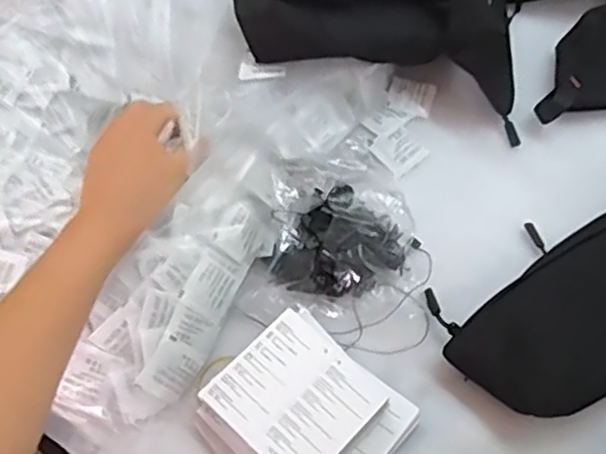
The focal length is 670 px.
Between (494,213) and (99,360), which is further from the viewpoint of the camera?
(494,213)

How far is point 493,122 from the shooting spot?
60.4 cm

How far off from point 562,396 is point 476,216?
0.558 ft

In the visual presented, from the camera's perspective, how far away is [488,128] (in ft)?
1.98

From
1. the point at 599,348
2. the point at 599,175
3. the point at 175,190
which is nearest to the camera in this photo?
the point at 599,348

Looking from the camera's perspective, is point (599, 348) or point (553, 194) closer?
point (599, 348)

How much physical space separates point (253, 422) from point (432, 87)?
0.35 meters

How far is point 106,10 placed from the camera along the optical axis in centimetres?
62.8

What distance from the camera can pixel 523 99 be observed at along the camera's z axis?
1.987 ft

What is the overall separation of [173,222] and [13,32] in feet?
0.87

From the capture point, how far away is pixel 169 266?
483 millimetres

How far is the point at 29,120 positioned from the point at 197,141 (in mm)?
148

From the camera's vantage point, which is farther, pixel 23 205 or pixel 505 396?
pixel 23 205

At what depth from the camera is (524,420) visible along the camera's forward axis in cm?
46.5

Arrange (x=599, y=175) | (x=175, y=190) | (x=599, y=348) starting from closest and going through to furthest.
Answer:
(x=599, y=348), (x=175, y=190), (x=599, y=175)

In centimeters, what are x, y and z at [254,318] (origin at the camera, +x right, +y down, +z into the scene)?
(-3.7, 7.1, 51.6)

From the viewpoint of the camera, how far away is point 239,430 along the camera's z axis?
17.73 inches

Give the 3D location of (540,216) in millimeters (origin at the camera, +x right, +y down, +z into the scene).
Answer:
(199, -8, 546)

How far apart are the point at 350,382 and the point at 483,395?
0.10m

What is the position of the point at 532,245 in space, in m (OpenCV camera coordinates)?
(0.187, 0.015, 0.531)

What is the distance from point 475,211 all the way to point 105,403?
1.079ft

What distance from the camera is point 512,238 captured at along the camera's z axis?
0.54m

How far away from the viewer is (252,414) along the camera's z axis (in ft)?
1.50
